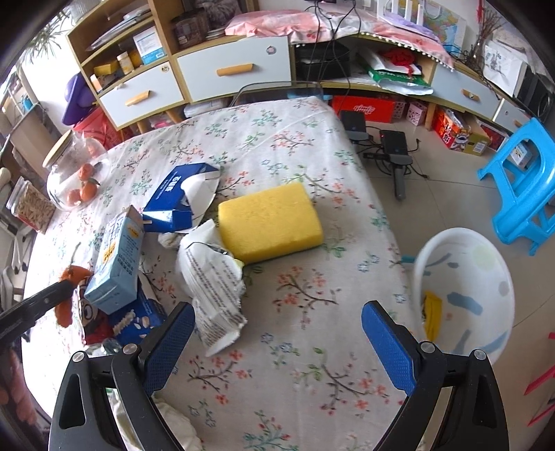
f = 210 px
Flicking between left and right images of a stereo camera here, which would appear to jump less: the sponge at pixel (269, 222) or the yellow scrap at pixel (432, 316)? Format: JSON

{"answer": "the yellow scrap"}

If a vertical crop line were drawn between the yellow scrap at pixel (432, 316) and the sponge at pixel (269, 222), which side, right or left, should you keep to retain the sponge at pixel (269, 222)? Format: JSON

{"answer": "left"}

To push the yellow scrap at pixel (432, 316) toward the white wrapper at pixel (212, 278), which side of the yellow scrap at pixel (432, 316) does my hand go on, right or left, from the camera's view? Format: JSON

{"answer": "right"}

